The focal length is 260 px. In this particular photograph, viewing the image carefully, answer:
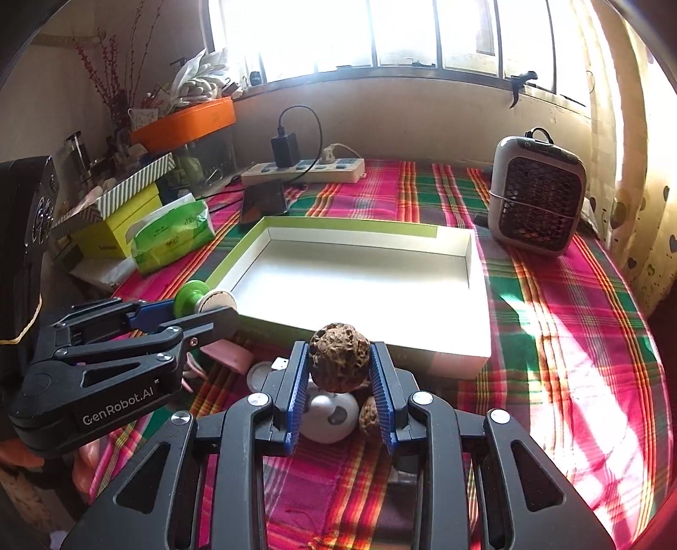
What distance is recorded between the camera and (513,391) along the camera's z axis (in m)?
0.150

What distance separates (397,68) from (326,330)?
1.871ft

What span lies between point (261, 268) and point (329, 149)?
308 mm

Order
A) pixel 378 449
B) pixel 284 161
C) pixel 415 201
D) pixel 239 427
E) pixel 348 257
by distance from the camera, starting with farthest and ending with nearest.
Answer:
pixel 284 161, pixel 415 201, pixel 348 257, pixel 378 449, pixel 239 427

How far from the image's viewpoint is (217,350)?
0.607ft

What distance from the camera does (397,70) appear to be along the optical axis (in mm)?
402

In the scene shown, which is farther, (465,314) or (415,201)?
(415,201)

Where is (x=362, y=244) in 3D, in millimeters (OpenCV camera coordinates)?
(29, -45, 289)

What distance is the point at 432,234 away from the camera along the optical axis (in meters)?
0.254

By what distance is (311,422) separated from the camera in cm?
14.9

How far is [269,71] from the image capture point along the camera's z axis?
482mm

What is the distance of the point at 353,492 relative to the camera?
0.122m

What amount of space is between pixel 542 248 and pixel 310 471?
0.323 meters

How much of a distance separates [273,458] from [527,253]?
0.336 metres

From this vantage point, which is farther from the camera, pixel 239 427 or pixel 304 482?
pixel 304 482

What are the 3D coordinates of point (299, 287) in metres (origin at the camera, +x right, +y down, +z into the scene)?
(-0.038, 0.003, 0.258)

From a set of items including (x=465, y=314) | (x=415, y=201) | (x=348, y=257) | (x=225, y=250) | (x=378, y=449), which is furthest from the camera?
(x=415, y=201)

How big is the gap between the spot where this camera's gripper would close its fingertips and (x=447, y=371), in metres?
0.084

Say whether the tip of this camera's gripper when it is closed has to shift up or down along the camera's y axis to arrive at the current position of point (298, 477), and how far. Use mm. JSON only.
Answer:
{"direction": "down", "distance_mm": 87}

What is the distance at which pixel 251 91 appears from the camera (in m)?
0.507

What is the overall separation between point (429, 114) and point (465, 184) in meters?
0.190

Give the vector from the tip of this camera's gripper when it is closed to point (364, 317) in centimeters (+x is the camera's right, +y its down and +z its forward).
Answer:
(2.3, -0.8, 9.3)

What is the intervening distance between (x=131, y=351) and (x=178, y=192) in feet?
1.963

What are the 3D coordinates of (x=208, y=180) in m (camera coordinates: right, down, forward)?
(-0.317, -0.256, 0.553)

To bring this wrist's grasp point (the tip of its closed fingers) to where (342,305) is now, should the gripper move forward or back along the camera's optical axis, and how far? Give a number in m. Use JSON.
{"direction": "forward", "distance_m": 0.105}

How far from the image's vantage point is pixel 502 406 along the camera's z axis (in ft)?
0.475

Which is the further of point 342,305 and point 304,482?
point 342,305
